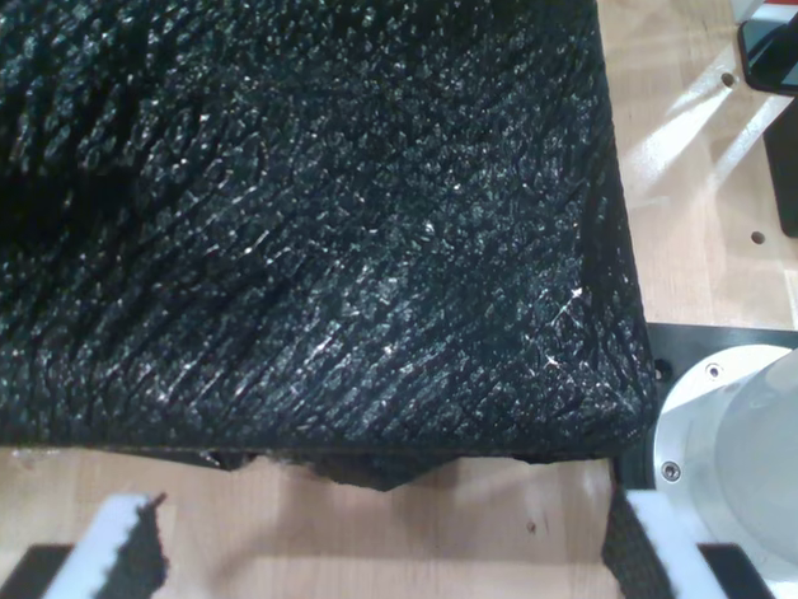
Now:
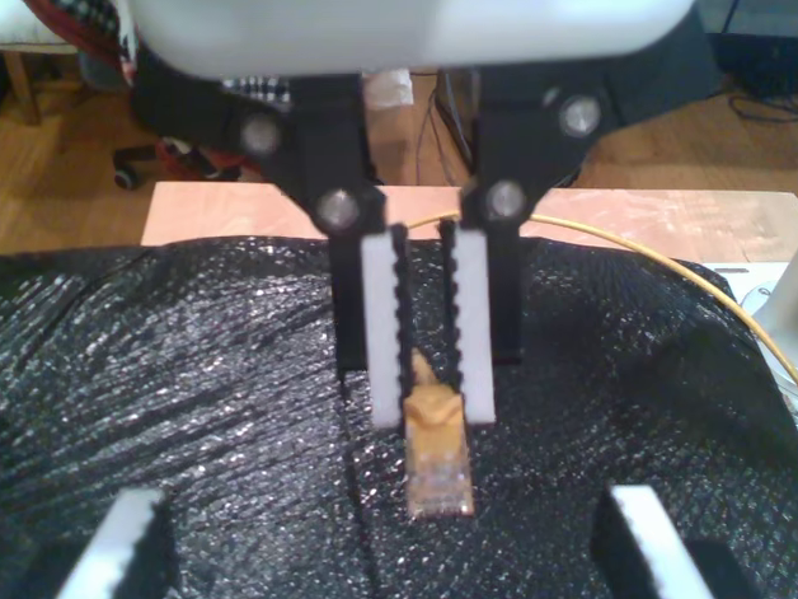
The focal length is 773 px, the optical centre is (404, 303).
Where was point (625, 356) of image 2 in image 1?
out of view
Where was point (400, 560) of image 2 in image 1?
on the gripper
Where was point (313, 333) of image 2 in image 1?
out of view
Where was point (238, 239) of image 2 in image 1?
out of view
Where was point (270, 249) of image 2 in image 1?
out of view
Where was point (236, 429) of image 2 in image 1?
out of view
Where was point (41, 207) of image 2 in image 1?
out of view
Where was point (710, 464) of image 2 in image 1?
out of view
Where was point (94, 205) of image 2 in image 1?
out of view
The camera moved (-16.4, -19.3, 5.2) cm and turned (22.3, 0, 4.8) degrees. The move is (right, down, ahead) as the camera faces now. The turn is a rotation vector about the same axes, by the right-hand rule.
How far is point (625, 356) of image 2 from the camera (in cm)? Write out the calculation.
In image 1: out of view, so can't triangulate
Estimated depth ≈ 48.7 cm
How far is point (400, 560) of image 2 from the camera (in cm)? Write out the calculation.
In image 1: it moves with the camera, so can't triangulate
Estimated depth ≈ 10.5 cm
